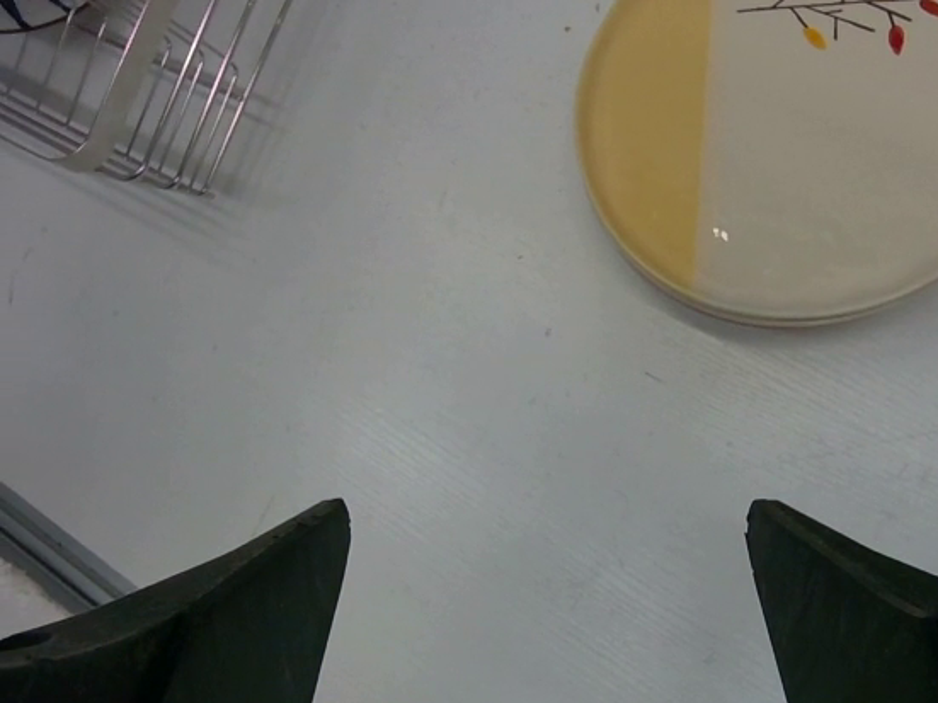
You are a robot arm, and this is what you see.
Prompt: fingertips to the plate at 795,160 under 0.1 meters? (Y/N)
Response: N.

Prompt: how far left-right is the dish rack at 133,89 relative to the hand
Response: Left: 0.201 meters.

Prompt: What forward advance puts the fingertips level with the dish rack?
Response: Approx. 0.254 meters.

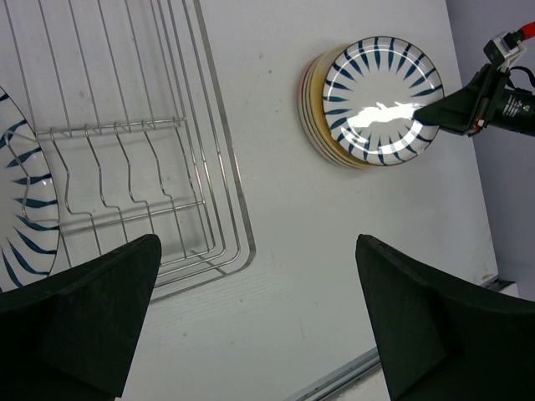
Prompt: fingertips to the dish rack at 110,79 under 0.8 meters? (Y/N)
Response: Y.

